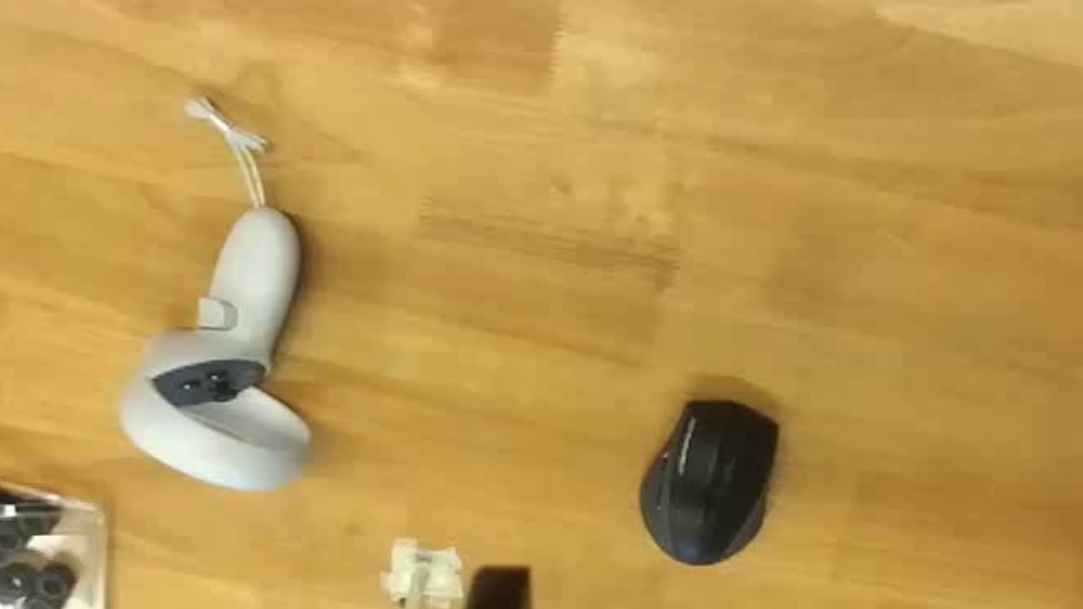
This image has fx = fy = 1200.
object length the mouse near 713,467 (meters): 0.09
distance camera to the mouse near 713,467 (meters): 0.65
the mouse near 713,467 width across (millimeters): 67
